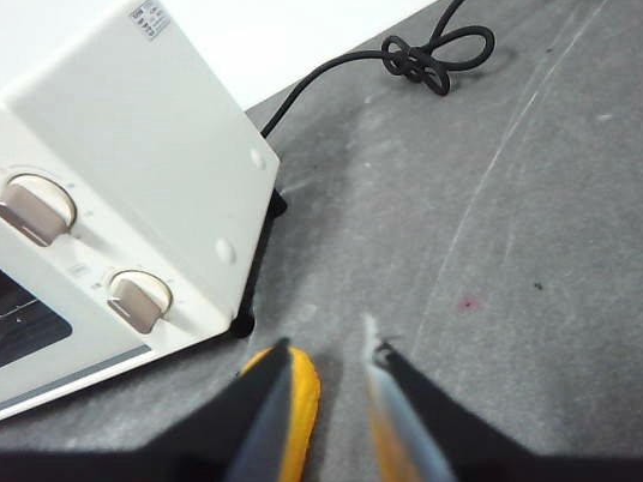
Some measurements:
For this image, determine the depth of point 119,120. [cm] 31.5 cm
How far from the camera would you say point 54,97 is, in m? 0.280 m
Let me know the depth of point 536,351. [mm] 244 mm
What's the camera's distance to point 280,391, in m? 0.104 m
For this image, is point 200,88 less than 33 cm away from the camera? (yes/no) No
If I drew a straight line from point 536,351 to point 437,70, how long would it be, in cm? 30.5 cm
